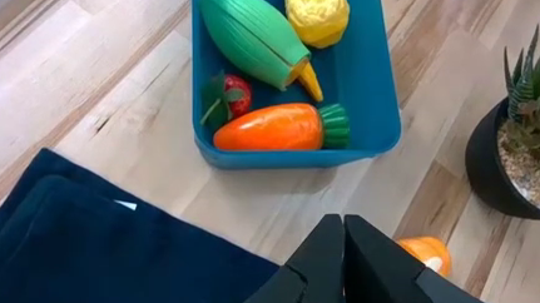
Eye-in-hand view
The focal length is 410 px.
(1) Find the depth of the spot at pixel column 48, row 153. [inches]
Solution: around 10.4 in
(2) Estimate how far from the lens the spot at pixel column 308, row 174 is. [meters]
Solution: around 0.298 m
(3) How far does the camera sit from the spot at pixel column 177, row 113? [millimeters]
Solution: around 290 mm
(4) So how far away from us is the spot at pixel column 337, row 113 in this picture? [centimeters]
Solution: around 28.0 cm
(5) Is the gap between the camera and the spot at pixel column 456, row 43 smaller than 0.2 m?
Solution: no
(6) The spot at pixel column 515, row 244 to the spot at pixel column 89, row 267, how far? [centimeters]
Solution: around 32.0 cm
